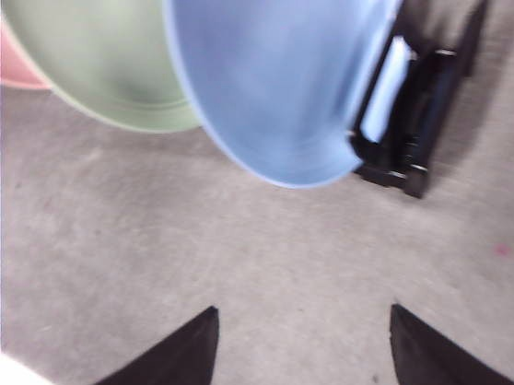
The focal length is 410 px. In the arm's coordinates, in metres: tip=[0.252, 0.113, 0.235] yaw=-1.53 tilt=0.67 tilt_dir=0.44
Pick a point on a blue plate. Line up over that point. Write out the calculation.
Blue plate: pixel (276, 84)
Going straight down, the gripper lands at: (380, 320)
Error right in the image ≈ -0.054 m
Error up in the image ≈ 0.154 m
Image right, in the arm's axes = (cos(yaw), sin(yaw)) = (cos(-1.53), sin(-1.53)) = (0.041, -0.999)
Image up, in the arm's axes = (-sin(yaw), cos(yaw)) = (0.999, 0.041)
Move = error right * image right + error up * image up = -0.054 * (0.041, -0.999) + 0.154 * (0.999, 0.041) = (0.152, 0.060) m
Goal = tip + move = (0.252, 0.113) + (0.152, 0.060) = (0.404, 0.173) m
Length of the move = sqrt(0.152^2 + 0.060^2) = 0.163 m
Lined up already (within 0.02 m)? 0.163 >= 0.02, so no
